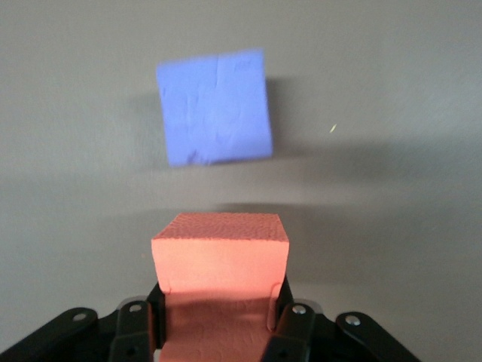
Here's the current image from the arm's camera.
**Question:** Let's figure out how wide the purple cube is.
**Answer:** ~6.1 cm

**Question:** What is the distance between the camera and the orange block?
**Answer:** ~11.9 cm

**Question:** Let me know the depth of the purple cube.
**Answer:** ~16.7 cm

